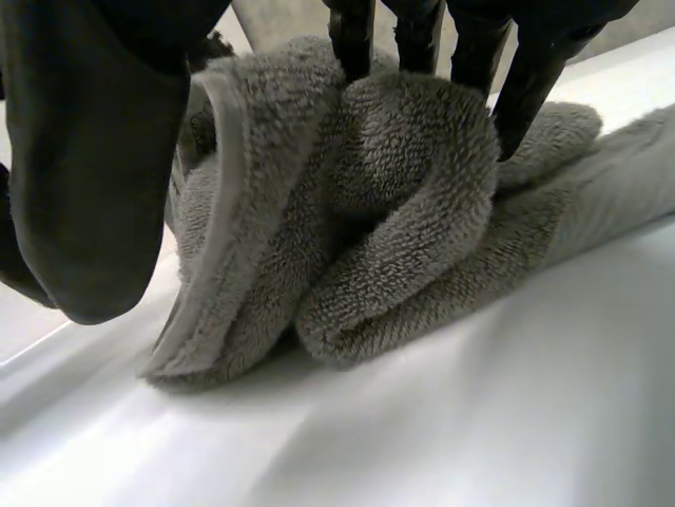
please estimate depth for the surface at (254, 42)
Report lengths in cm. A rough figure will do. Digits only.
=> 88
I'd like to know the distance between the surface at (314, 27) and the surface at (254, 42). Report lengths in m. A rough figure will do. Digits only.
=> 0.16
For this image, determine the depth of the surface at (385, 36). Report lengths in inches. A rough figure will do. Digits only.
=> 28
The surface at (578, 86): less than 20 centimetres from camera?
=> No.
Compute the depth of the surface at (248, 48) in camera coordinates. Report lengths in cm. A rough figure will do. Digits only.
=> 88
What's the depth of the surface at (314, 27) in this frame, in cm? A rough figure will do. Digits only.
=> 78
